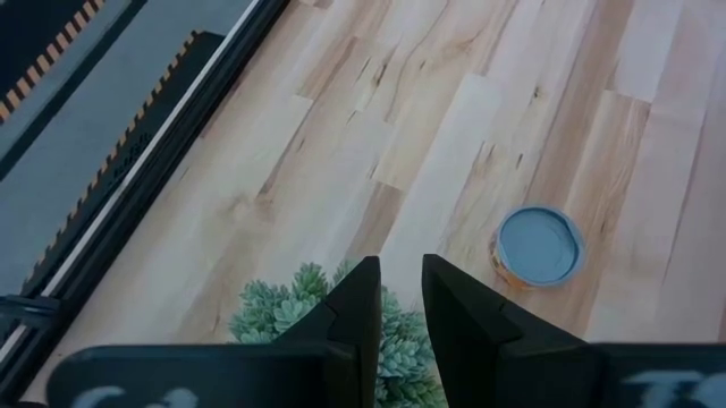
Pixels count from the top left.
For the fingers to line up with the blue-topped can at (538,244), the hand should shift 126mm to the right.
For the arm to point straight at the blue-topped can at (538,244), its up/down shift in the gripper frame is 71mm down.
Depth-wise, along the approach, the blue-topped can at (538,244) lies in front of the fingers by 167mm.
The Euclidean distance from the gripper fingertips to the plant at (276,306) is 116mm.
